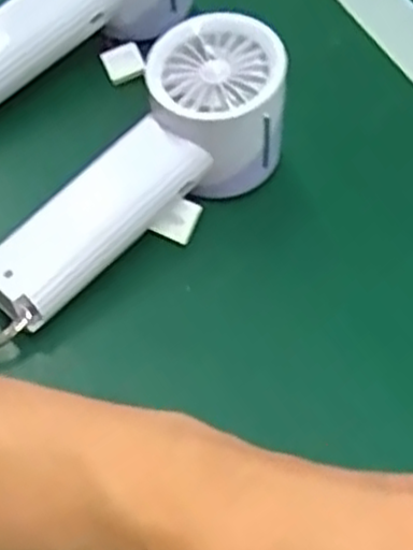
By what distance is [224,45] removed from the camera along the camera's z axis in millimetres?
372

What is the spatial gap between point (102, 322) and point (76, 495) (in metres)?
0.136

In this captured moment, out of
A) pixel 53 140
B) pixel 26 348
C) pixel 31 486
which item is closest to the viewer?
pixel 31 486

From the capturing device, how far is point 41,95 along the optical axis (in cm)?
42.3

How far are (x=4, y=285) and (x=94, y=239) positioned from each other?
0.045 meters

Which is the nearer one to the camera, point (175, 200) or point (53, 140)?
point (175, 200)

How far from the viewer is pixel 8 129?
41.6 cm

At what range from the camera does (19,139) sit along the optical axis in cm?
42.0

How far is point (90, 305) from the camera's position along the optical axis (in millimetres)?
361

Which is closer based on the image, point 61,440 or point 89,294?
point 61,440

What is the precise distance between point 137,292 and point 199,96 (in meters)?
0.095

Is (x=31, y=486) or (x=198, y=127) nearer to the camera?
(x=31, y=486)

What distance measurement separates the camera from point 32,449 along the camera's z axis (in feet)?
0.798

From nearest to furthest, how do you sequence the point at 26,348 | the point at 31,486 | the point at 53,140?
1. the point at 31,486
2. the point at 26,348
3. the point at 53,140

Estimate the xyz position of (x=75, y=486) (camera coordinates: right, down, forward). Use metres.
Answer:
(-0.043, 0.069, 0.238)

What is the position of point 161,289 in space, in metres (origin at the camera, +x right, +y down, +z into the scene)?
(-0.022, 0.008, 0.375)

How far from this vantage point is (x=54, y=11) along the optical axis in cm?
41.3

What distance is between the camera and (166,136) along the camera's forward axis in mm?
368

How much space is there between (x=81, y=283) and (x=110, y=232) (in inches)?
1.05

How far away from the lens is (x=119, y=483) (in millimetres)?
240

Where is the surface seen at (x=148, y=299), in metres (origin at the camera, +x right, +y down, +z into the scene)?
(-0.029, 0.012, 0.373)

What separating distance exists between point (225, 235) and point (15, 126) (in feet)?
0.433

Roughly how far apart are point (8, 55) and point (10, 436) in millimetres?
229
